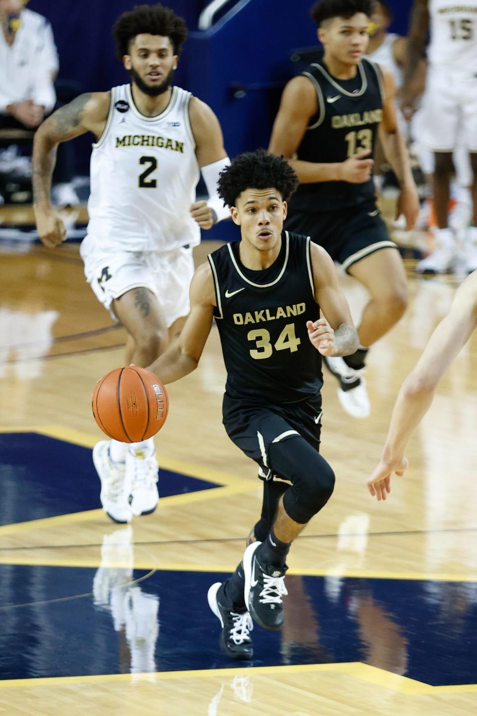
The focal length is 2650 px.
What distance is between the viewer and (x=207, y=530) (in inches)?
429

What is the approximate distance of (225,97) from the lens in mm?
25281

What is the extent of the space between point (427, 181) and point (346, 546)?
54.9 ft

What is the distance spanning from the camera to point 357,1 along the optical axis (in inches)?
511

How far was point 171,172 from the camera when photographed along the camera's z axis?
11.9 metres

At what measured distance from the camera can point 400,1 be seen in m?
29.7

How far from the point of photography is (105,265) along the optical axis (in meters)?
11.8

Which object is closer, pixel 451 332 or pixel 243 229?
pixel 451 332

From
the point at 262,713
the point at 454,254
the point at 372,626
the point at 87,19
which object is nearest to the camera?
the point at 262,713

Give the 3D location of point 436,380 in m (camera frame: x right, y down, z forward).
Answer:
(0.46, 0.05, 6.10)

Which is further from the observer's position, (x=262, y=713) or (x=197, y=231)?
(x=197, y=231)

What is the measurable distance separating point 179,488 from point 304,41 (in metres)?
15.6

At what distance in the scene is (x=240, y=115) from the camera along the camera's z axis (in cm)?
2559

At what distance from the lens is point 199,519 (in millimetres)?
11195

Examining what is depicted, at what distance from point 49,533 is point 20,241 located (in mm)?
14526

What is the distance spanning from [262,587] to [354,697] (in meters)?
0.63

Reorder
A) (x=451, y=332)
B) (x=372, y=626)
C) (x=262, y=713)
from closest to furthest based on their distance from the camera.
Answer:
(x=451, y=332) → (x=262, y=713) → (x=372, y=626)

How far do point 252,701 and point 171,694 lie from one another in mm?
262

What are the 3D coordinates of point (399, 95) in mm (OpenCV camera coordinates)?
(1501, -2440, 24625)

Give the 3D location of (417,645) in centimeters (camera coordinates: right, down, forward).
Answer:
(57, 92, 848)

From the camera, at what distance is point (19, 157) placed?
96.3ft

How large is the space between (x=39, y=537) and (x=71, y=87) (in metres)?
19.0

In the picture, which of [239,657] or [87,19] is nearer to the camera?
[239,657]
